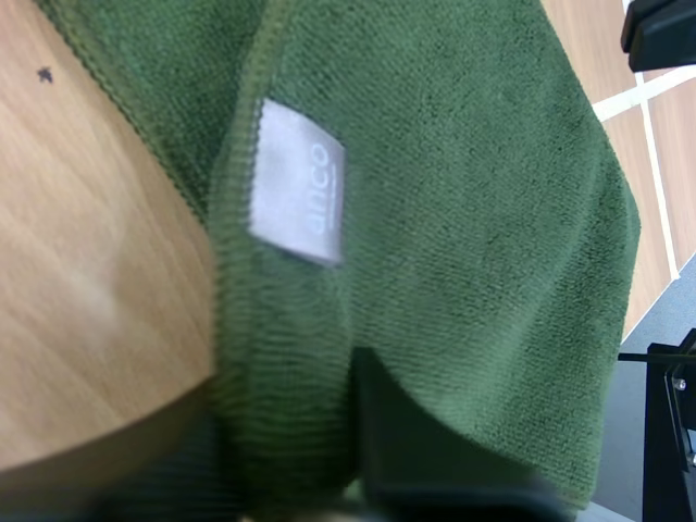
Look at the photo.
greater camera distance (the small grey label at (296, 182), the surface at (548, 440)): The surface at (548, 440).
the surface at (104, 215) distance to camera: 10.7 cm.
the surface at (491, 270) range from camera: 15.5 cm.
3D distance between the small grey label at (296, 182) and the surface at (548, 440): 15.7 cm.
